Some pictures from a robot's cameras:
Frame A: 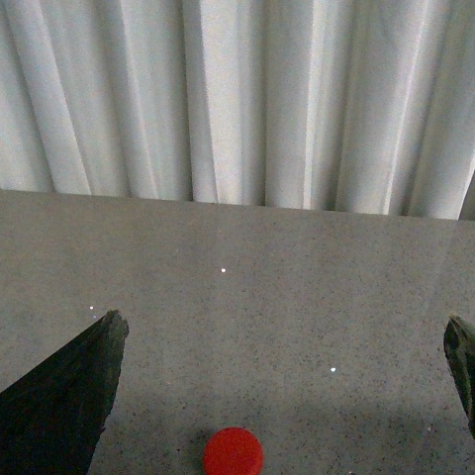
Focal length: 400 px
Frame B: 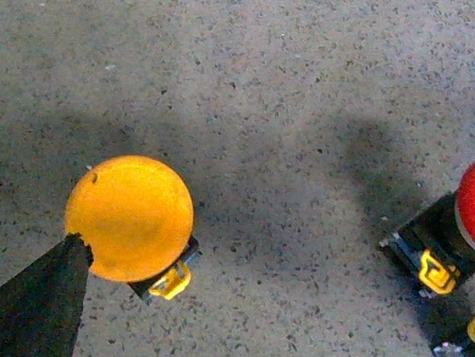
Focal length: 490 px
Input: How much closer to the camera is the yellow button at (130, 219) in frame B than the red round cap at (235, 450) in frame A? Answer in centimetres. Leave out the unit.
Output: 11.8
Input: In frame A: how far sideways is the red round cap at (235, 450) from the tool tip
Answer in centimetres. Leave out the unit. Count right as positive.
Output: -1.5
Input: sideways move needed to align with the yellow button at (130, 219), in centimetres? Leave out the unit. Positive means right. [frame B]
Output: -3.9
